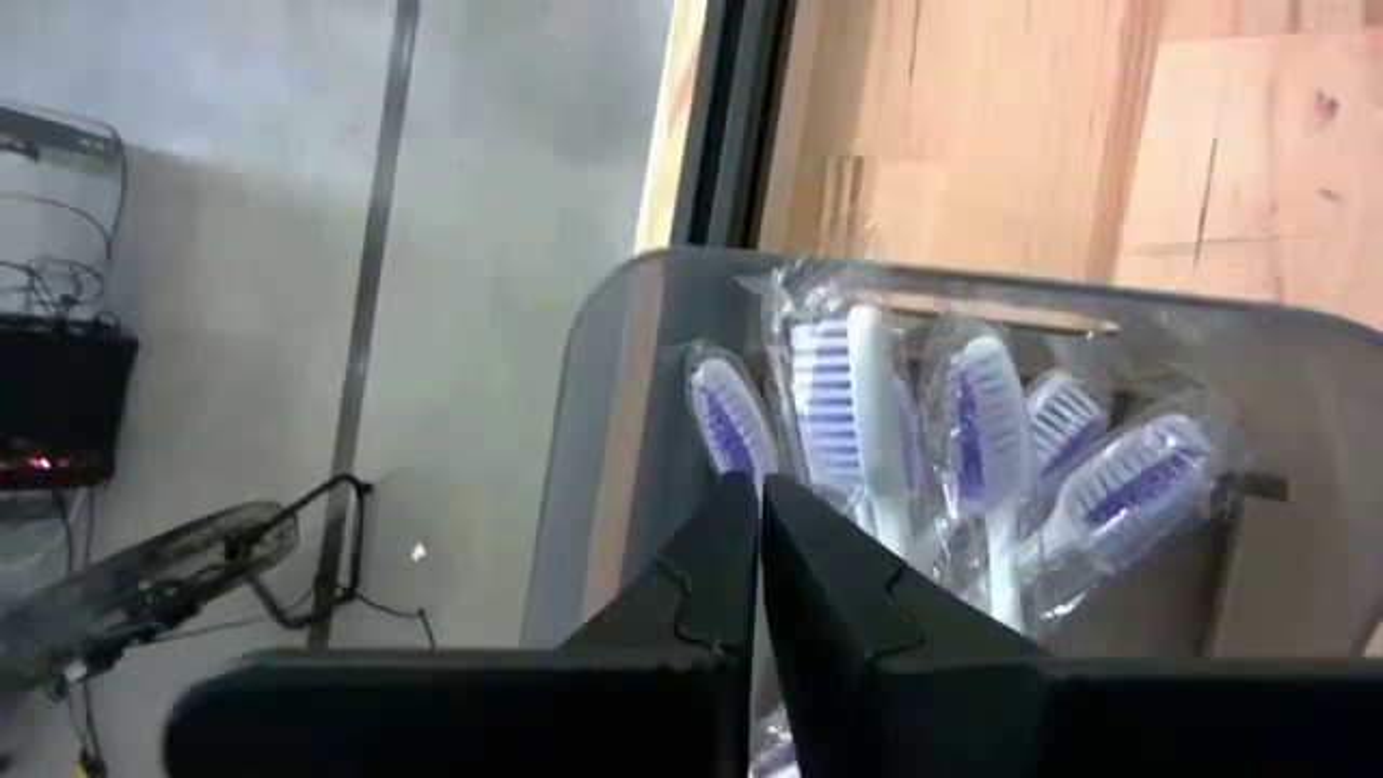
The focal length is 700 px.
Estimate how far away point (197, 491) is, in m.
1.906
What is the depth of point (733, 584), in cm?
7.0
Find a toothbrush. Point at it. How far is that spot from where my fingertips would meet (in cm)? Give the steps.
Where the fingertips would meet: pixel (761, 518), depth ≈ 11.0 cm
Toothbrush: pixel (843, 346), depth ≈ 12.2 cm
Forward = object depth − fingertip depth = 12.2 − 11.0 = 1.2 cm
Right of the fingertips ≈ 1.5 cm
Down from the fingertips ≈ -2.8 cm
Straight-line distance = √(forward² + right² + down²) = √(1.2² + 1.5² + (-2.8)²) = 3.4 cm
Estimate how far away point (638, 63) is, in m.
1.299
